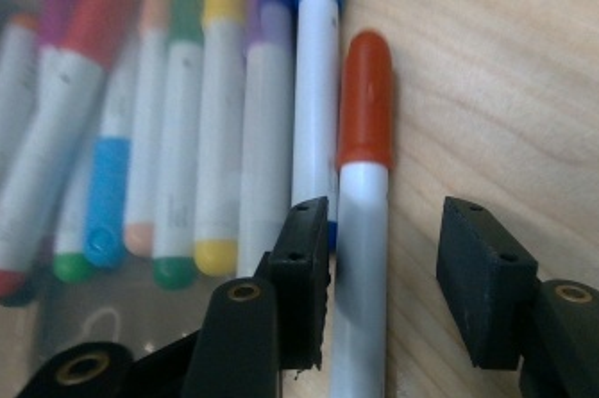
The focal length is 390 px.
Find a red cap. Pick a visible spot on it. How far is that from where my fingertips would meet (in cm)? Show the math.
Where the fingertips would meet: pixel (377, 236), depth ≈ 11.2 cm
Red cap: pixel (367, 77), depth ≈ 12.1 cm
Ahead = object depth - fingertip depth = 12.1 - 11.2 = 0.9 cm
Right of the fingertips ≈ -0.2 cm
Down from the fingertips ≈ -4.9 cm
Distance = sqrt(ahead^2 + right^2 + down^2) = sqrt(0.9^2 + (-0.2)^2 + (-4.9)^2) = 5.0 cm
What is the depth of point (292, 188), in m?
0.125
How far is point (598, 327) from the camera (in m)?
0.059
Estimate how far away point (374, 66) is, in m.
0.122
